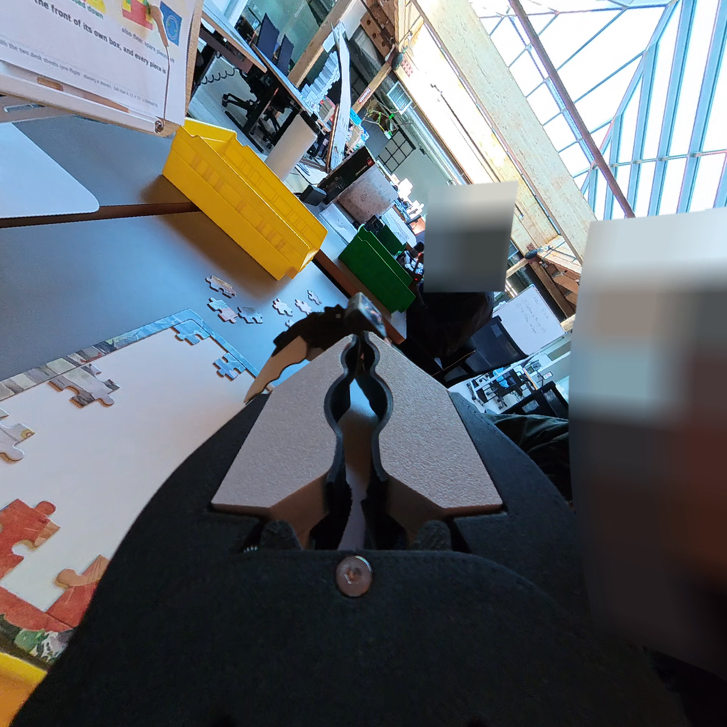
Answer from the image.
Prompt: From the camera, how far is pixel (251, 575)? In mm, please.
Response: About 50 mm

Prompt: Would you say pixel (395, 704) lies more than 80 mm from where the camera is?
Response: No

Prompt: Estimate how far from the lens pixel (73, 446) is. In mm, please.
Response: About 230 mm

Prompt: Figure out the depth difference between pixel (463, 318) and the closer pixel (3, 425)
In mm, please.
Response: About 990 mm

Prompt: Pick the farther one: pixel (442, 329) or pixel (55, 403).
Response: Pixel (442, 329)

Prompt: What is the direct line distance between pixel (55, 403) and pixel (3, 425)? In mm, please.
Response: About 31 mm

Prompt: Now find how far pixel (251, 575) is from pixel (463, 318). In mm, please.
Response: About 1239 mm

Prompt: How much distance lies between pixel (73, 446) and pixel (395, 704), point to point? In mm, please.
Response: About 295 mm

